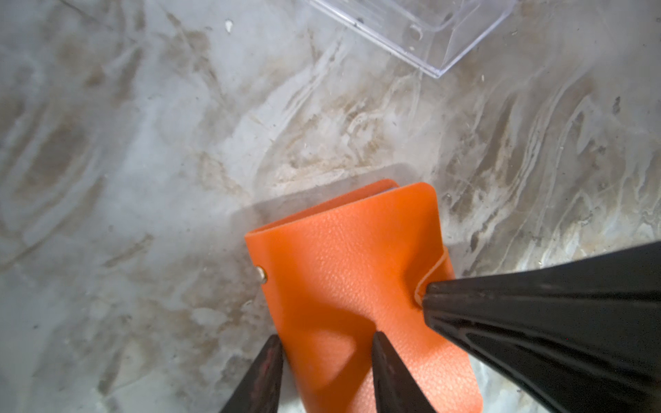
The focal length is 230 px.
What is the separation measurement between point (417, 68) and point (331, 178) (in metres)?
0.06

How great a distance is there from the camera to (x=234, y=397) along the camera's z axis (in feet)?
0.21

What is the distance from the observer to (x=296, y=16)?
0.09 m

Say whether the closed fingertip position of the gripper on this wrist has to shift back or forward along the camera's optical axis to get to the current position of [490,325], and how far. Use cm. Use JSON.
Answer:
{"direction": "back", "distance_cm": 2.0}

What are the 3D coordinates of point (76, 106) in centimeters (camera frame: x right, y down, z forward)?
(-8.4, -3.5, 7.8)

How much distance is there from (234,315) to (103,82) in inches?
3.56

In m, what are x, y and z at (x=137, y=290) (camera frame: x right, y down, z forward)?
(-0.070, 0.025, 0.086)

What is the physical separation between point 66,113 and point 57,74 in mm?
12

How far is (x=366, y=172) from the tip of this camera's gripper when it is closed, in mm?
73

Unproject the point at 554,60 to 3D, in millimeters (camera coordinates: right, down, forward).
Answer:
(121, -78, 124)

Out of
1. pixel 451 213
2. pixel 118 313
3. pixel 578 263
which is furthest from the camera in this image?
pixel 451 213

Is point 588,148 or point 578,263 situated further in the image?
point 588,148

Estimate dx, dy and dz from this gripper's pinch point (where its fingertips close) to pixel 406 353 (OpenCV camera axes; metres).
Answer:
(0.034, 0.002, 0.002)

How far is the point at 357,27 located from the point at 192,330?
0.13 metres

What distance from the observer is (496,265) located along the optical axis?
0.12 m

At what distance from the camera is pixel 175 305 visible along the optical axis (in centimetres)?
9.0

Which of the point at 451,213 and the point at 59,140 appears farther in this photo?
the point at 451,213

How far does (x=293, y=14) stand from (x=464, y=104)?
8.6 cm

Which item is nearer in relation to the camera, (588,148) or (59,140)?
(59,140)

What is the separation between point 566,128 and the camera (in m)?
0.13

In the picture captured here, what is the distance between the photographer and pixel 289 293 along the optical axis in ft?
0.27

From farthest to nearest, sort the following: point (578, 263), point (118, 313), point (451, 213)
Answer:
point (451, 213)
point (118, 313)
point (578, 263)

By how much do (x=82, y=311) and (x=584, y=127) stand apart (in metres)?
0.25

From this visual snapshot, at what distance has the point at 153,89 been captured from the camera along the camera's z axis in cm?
8.3

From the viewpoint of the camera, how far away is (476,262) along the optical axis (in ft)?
0.40

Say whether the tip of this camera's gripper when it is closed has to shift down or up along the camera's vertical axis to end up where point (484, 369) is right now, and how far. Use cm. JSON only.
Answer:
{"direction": "down", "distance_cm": 2.7}

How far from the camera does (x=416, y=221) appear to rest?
0.09 metres
